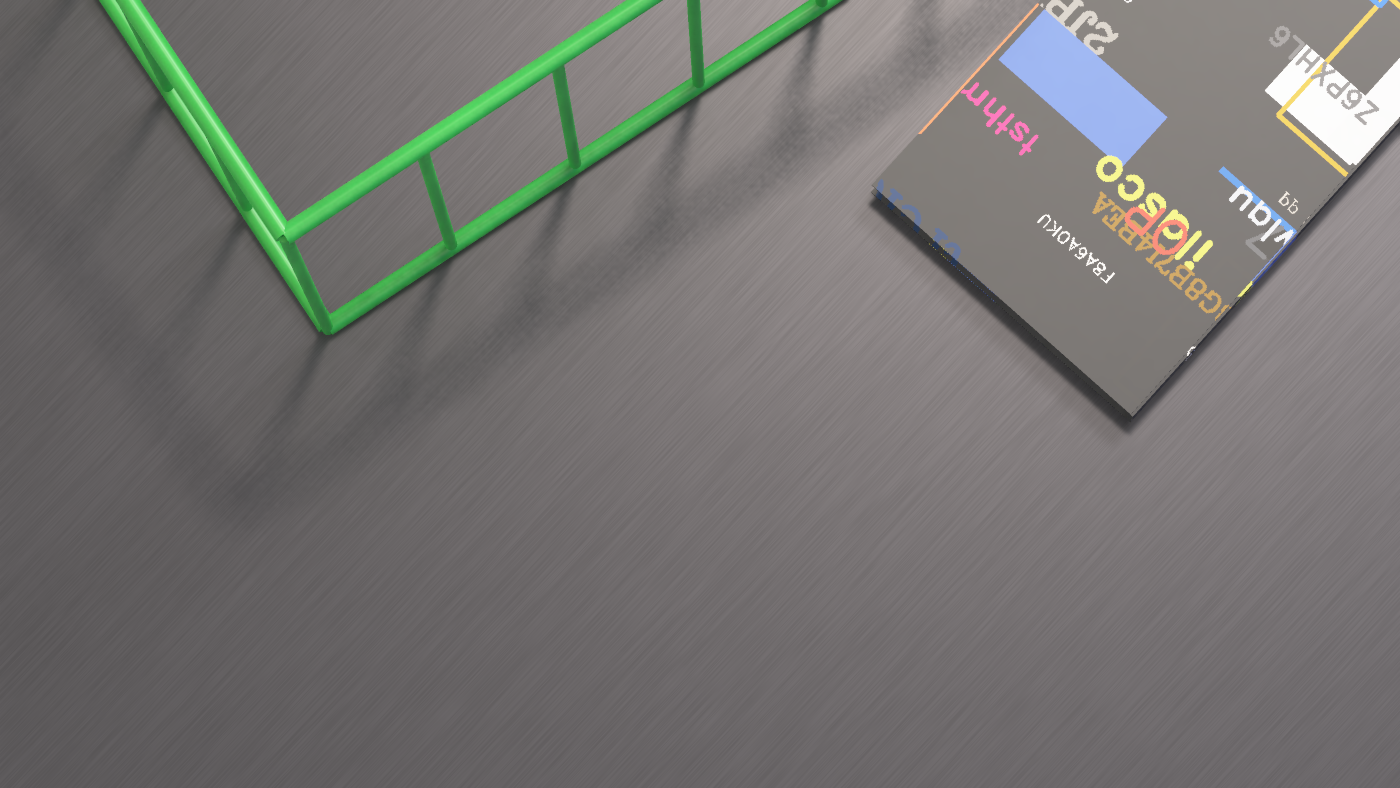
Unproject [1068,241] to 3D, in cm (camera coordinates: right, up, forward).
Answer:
(12.6, 5.2, 211.2)

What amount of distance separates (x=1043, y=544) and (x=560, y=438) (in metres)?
0.170

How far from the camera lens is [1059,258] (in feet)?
6.927

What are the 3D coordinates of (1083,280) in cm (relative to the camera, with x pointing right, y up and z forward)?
(13.1, 3.9, 211.0)

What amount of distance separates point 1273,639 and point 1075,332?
4.92 inches

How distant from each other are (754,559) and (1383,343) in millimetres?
229

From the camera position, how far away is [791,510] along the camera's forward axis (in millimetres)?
2115

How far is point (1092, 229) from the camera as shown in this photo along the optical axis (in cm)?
211.3

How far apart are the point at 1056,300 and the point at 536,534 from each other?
195 mm

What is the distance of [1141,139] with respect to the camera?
6.946 feet

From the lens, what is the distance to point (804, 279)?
2.127m

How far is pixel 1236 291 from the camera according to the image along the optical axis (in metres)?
2.109

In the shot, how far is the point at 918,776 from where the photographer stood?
2.102 m

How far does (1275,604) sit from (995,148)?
0.601ft

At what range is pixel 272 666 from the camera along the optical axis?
211.0 centimetres

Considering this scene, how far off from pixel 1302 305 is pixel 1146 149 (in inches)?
3.01

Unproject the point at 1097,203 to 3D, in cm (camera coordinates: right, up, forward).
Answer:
(13.6, 6.5, 211.4)

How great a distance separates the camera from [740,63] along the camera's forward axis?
2.131 m
